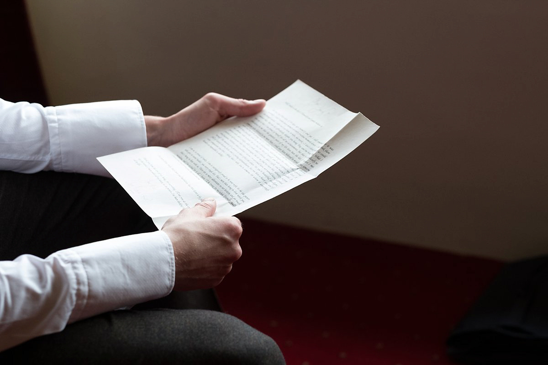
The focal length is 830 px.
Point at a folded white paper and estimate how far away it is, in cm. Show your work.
Location: (243, 156)
Endpoints: (126, 189), (367, 119)
Size in pixels = sqrt((367 - 126)^2 + (189 - 119)^2) = 251 px
Physical size ≈ 25.0 cm
Distance from the camera = focal length * physical size / size in pixels = 830 * 25.0 / 251 = 82.7 cm
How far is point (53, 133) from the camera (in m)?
0.85
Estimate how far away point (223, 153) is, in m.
0.85
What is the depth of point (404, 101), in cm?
118.0
